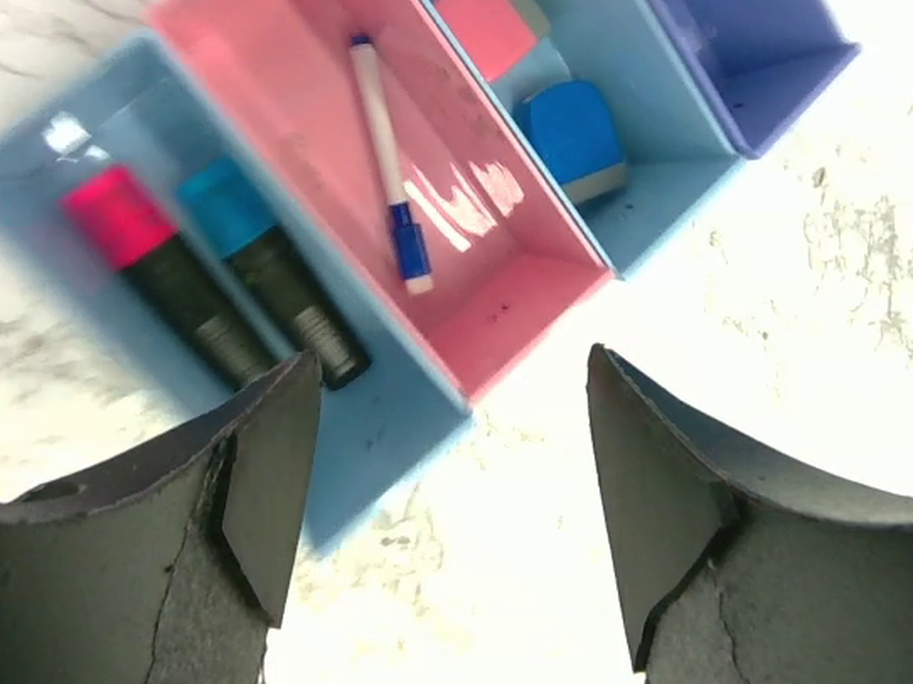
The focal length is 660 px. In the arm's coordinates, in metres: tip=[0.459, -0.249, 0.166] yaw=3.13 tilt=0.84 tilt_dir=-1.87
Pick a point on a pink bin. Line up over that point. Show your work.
Pink bin: at (265, 22)
Going straight down, the gripper lands at: (384, 319)
Error right in the picture ≈ -0.034 m
Error up in the picture ≈ 0.116 m
Picture right, in the arm's axes = (cos(yaw), sin(yaw)) = (cos(3.13), sin(3.13)) = (-1.000, 0.012)
Picture up, in the arm's axes = (-sin(yaw), cos(yaw)) = (-0.012, -1.000)
Move = error right × picture right + error up × picture up = -0.034 × (-1.000, 0.012) + 0.116 × (-0.012, -1.000) = (0.033, -0.116) m
New position = tip + move = (0.459, -0.249) + (0.033, -0.116) = (0.492, -0.365) m
Distance to move = √(0.033² + (-0.116)²) = 0.121 m
Already lined up (within 0.02 m)? 0.121 ≥ 0.02, so no
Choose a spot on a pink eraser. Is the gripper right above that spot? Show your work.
Pink eraser: at (474, 5)
Going straight down, the gripper lands at: (384, 319)
Error right in the picture ≈ 0.049 m
Error up in the picture ≈ 0.123 m
Picture right, in the arm's axes = (cos(yaw), sin(yaw)) = (cos(3.13), sin(3.13)) = (-1.000, 0.012)
Picture up, in the arm's axes = (-sin(yaw), cos(yaw)) = (-0.012, -1.000)
Move = error right × picture right + error up × picture up = 0.049 × (-1.000, 0.012) + 0.123 × (-0.012, -1.000) = (-0.050, -0.122) m
New position = tip + move = (0.459, -0.249) + (-0.050, -0.122) = (0.409, -0.371) m
Distance to move = √((-0.050)² + (-0.122)²) = 0.132 m
Lined up (within 0.02 m)? 0.132 ≥ 0.02, so no
